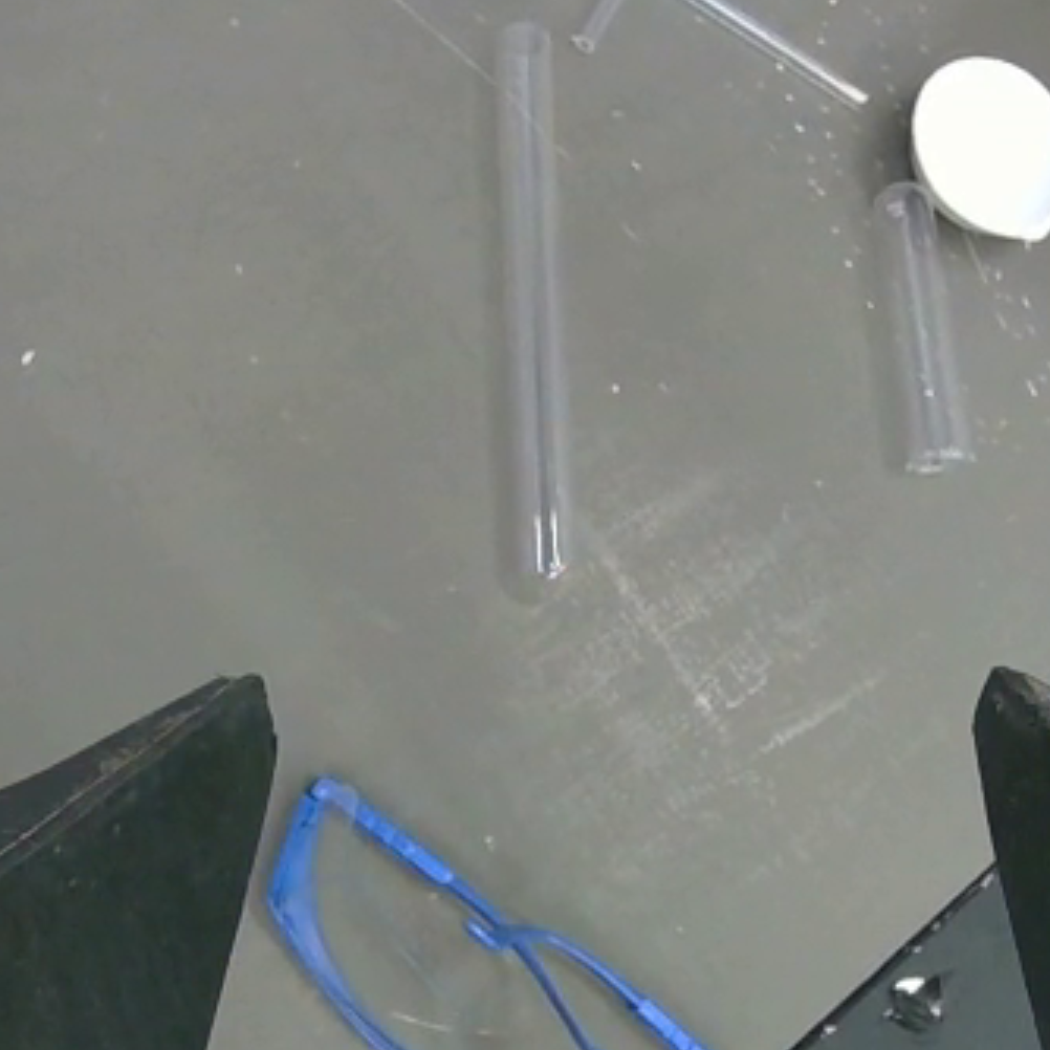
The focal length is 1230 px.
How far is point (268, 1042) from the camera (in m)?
0.319
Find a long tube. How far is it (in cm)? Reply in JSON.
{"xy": [542, 498], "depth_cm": 37.1}
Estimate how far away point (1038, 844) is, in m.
0.126
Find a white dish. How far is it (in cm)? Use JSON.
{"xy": [988, 130], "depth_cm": 42.6}
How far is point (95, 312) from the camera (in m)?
0.344
